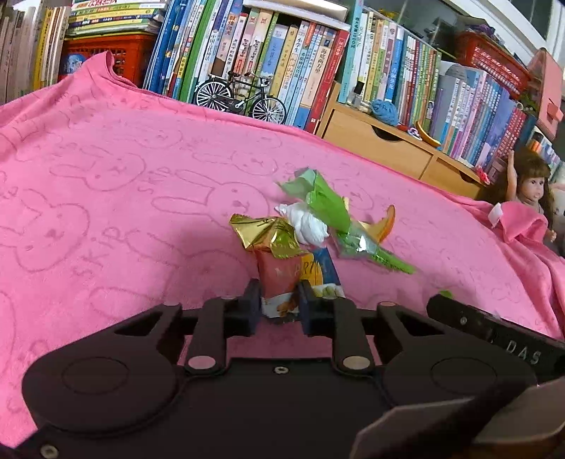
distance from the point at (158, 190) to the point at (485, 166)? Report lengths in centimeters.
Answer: 70.3
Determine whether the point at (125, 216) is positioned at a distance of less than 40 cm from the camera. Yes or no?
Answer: Yes.
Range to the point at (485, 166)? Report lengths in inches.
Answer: 20.1
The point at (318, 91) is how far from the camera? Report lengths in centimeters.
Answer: 45.0
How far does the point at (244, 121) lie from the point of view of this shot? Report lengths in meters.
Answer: 0.425
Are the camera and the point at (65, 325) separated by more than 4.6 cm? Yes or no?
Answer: Yes.
